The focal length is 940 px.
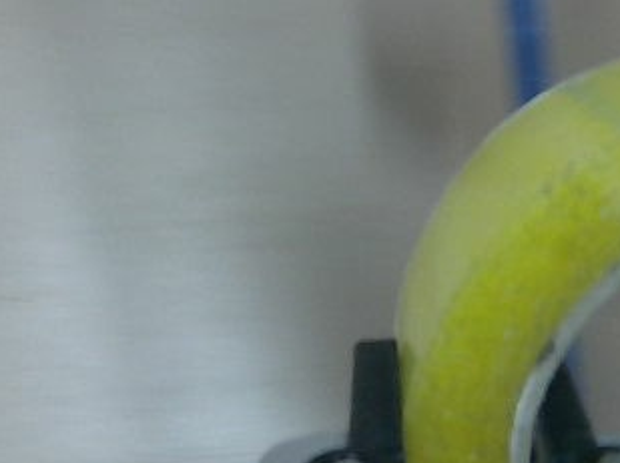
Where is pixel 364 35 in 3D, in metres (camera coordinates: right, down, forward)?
(0.013, -0.049, 0.231)

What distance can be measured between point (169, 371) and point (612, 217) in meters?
0.168

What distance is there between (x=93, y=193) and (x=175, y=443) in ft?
0.243

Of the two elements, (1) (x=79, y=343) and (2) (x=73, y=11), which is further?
(1) (x=79, y=343)

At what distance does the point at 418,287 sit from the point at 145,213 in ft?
0.366

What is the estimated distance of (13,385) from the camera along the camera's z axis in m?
0.267

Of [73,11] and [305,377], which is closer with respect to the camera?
[73,11]

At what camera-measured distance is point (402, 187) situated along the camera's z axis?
0.242m

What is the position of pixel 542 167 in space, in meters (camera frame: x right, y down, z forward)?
(0.032, -0.009, 0.128)

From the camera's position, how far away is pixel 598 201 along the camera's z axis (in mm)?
117

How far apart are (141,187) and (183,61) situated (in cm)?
3.5

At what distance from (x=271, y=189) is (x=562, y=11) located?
86mm

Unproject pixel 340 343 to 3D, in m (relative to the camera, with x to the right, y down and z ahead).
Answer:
(0.008, 0.030, 0.256)

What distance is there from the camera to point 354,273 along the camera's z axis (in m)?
0.249

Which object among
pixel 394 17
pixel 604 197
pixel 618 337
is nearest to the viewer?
pixel 604 197

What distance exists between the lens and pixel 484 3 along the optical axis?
0.226 metres

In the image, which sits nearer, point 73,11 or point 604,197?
point 604,197

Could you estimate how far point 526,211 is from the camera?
0.121 m

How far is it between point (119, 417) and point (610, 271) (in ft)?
0.587

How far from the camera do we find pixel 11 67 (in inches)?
9.45

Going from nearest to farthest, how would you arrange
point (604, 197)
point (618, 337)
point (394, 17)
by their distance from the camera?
point (604, 197) → point (394, 17) → point (618, 337)

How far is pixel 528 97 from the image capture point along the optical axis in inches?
9.14

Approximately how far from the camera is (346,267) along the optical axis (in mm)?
249
